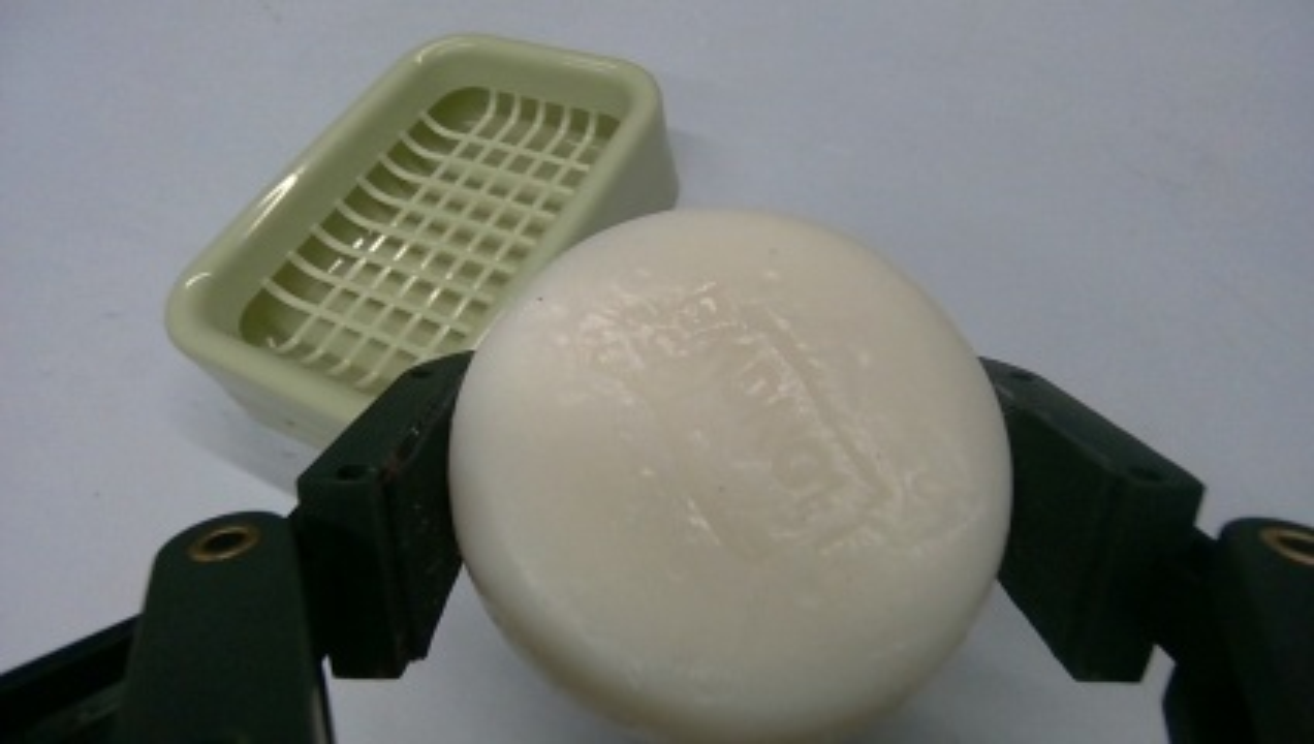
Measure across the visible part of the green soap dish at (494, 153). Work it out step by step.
True size ≈ 12.6 cm
Opposite edges: (208, 367), (629, 66)
Size in pixels = sqrt((629 - 208)^2 + (367 - 66)^2) = 518 px
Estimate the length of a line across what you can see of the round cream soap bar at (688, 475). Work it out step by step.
True size ≈ 6.3 cm
Opposite edges: (450, 475), (1008, 475)
Size in pixels = 1008 - 450 = 558 px
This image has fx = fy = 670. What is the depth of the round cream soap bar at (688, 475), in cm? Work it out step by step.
Depth = focal length * true size / size in pixels = 670 * 6.3 / 558 = 7.6 cm
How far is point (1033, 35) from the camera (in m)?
0.220
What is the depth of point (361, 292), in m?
0.170
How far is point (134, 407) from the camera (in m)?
0.180
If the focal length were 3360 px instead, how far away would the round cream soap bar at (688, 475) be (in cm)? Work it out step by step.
Depth = focal length * true size / size in pixels = 3360 * 6.3 / 558 = 37.9 cm
